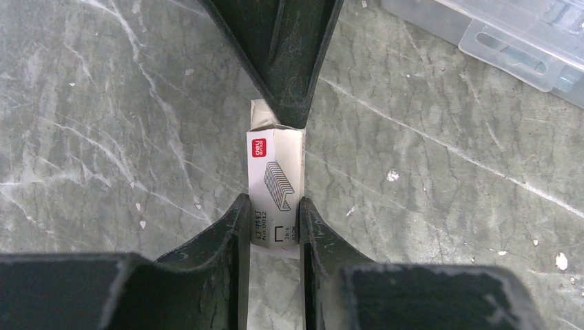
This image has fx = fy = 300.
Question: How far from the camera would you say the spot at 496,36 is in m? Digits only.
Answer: 0.13

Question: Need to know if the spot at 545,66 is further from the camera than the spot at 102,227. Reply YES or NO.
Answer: NO

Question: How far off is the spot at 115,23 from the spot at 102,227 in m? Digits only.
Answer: 0.12

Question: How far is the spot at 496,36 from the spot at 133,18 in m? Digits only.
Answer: 0.20

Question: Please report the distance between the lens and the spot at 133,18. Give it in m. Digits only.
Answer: 0.18

